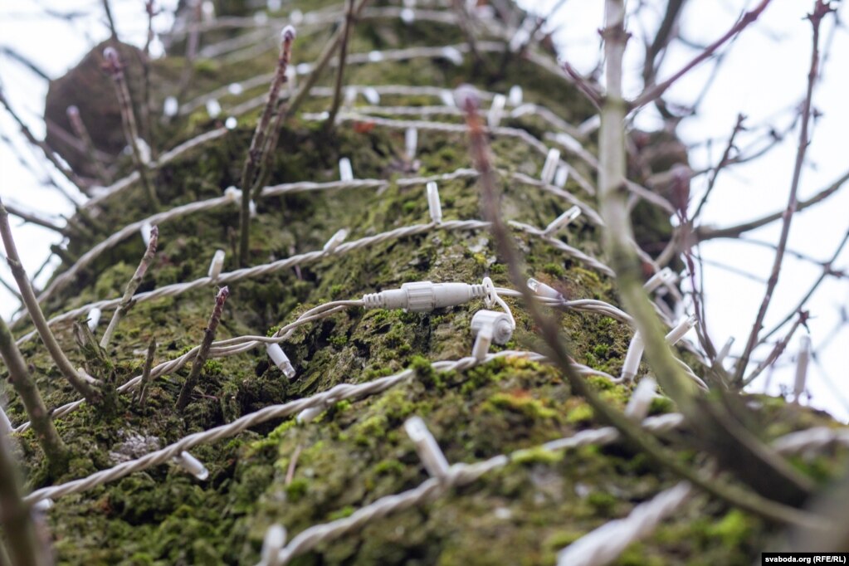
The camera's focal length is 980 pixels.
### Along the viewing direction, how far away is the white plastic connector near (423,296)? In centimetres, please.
~67.8 cm

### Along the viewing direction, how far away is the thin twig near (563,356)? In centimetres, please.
~48.1 cm

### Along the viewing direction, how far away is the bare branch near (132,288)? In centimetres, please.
~67.1 cm

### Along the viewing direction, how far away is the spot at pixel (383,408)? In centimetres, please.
~60.6 cm

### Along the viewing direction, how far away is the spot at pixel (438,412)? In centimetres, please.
~59.4 cm

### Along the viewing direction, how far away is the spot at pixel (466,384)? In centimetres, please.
~60.8 cm

